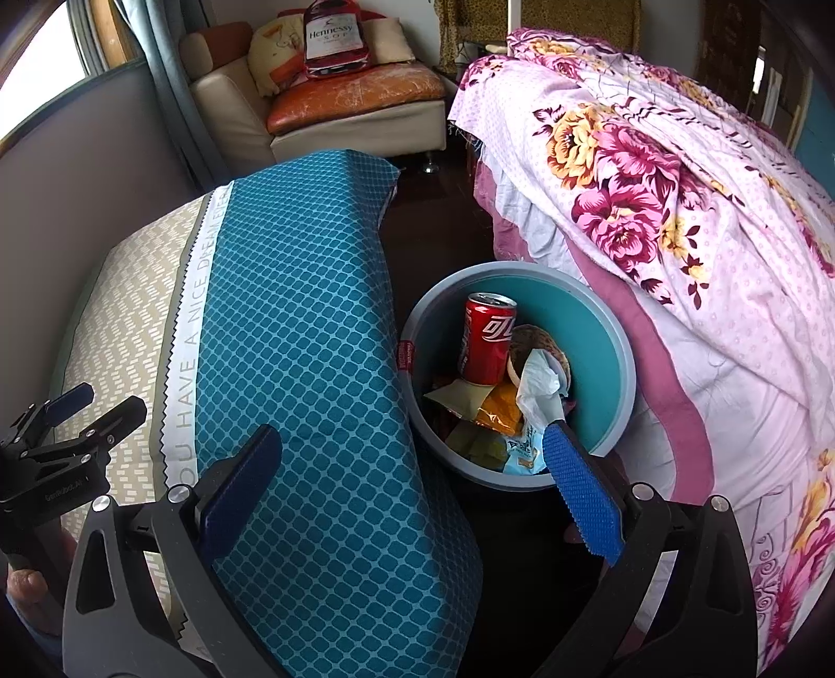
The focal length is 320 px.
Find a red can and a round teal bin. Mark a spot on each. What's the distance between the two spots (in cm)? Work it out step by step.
Red can: at (488, 314), depth: about 32.1 cm
Round teal bin: at (555, 302), depth: about 35.1 cm
Offset across the image: about 9.2 cm
Depth offset = 35.1 - 32.1 = 3.0 cm
Total distance = sqrt(offset across the image^2 + depth offset^2) = sqrt(9.2^2 + 3.0^2) = 9.7 cm
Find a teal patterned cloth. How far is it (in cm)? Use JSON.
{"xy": [352, 568], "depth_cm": 16.3}
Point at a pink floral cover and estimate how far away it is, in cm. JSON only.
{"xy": [621, 170], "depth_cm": 26.3}
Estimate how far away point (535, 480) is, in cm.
22.6
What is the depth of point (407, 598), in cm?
15.0
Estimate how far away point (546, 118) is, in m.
0.356
